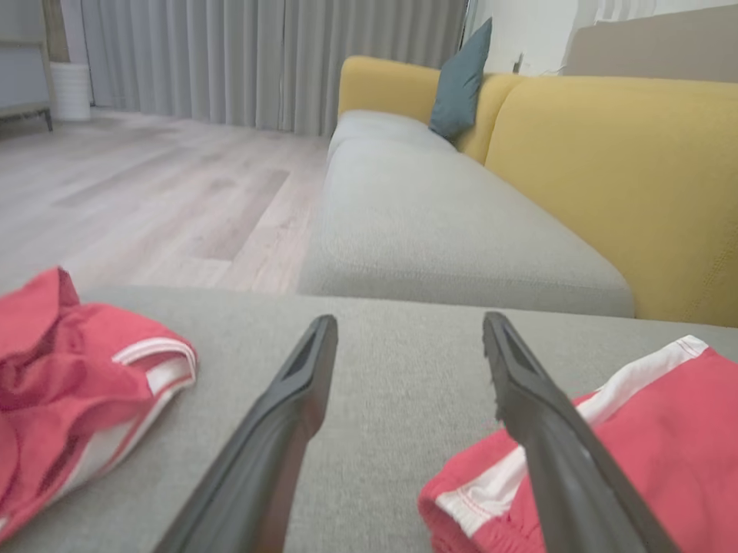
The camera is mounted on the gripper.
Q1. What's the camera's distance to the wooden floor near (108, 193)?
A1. About 64.1 in

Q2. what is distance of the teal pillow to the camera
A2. About 66.6 in

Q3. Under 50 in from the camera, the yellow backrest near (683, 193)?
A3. Yes

